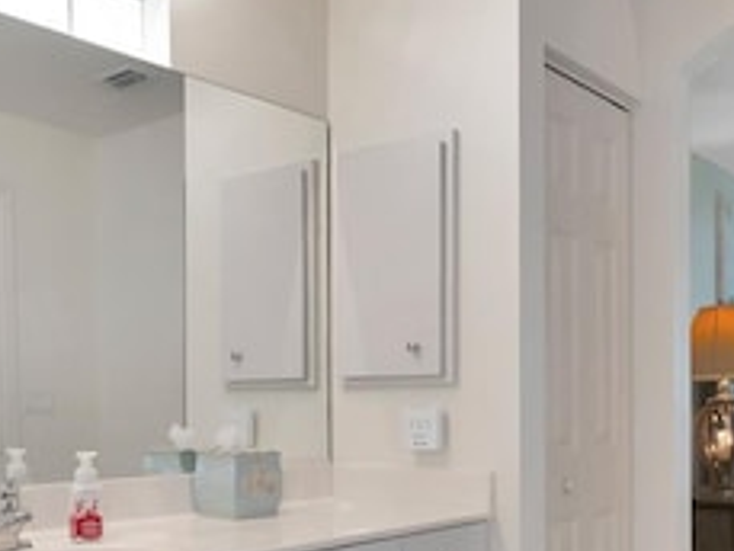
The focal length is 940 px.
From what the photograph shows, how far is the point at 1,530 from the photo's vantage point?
179cm

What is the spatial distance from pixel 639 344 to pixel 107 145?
1667 mm

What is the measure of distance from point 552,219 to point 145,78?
1113 mm

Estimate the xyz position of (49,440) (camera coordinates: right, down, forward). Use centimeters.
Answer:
(-71, 38, 212)

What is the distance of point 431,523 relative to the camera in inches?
84.7

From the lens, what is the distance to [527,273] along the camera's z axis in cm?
238

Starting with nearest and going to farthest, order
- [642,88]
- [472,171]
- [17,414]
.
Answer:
[17,414] < [472,171] < [642,88]

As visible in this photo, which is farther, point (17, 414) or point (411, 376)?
point (411, 376)

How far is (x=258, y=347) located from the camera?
2.59 metres

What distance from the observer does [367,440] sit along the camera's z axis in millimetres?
2585

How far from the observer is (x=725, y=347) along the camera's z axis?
4098 mm

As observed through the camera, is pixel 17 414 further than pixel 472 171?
No

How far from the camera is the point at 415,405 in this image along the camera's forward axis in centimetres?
250

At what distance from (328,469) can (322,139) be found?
94cm

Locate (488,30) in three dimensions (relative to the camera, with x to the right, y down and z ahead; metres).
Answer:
(0.32, -0.61, 2.47)

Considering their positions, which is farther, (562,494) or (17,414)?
(562,494)

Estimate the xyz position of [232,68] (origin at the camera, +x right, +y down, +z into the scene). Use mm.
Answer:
(-347, -527, 2581)

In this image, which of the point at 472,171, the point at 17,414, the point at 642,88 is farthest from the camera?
the point at 642,88

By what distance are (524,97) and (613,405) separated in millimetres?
985

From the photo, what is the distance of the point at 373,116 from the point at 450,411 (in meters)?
0.85

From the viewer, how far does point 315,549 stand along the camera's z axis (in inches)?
72.8

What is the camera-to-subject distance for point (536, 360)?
7.81ft

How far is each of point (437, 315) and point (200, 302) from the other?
0.62 metres
